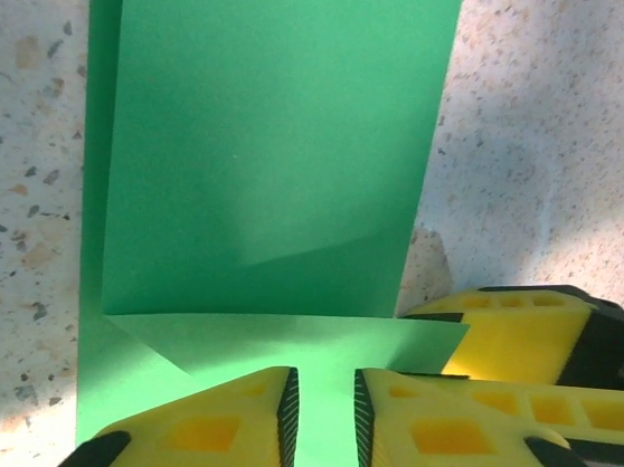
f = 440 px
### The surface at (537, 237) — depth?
7.9 inches

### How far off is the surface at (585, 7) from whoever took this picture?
6.6 inches

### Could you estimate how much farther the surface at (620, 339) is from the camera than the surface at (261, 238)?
1.2 inches

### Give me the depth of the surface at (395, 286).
5.7 inches

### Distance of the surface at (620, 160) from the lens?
9.2 inches

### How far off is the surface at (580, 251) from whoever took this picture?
9.4 inches

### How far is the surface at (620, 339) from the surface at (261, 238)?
4.8 inches

